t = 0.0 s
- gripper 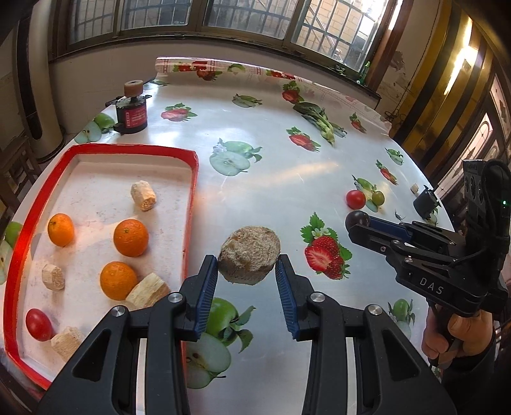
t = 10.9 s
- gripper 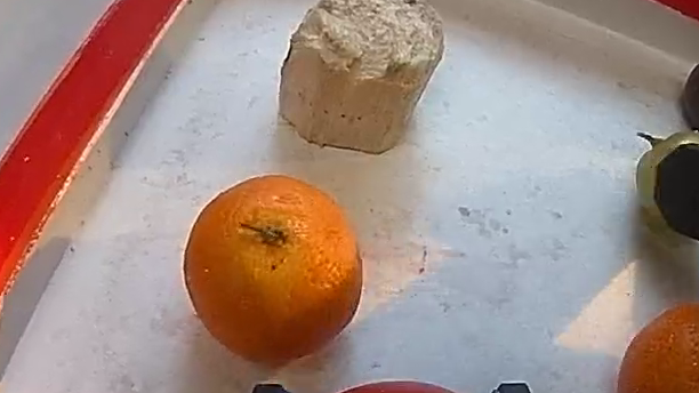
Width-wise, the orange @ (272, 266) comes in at 3 centimetres.
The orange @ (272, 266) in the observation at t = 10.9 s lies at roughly 12 centimetres from the camera.
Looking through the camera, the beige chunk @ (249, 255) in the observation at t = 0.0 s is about 11 centimetres away.
